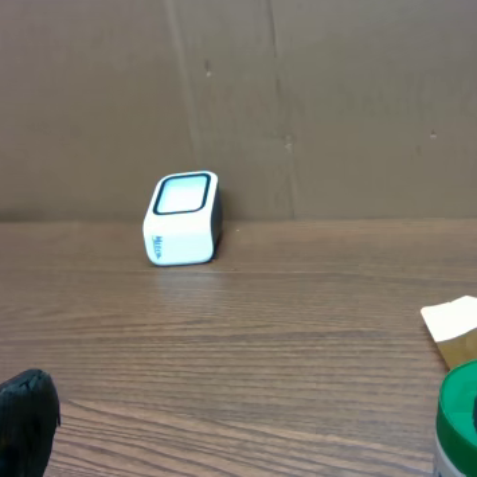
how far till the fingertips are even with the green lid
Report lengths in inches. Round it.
3 in

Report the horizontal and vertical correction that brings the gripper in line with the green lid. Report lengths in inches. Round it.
3 in right, 4 in down

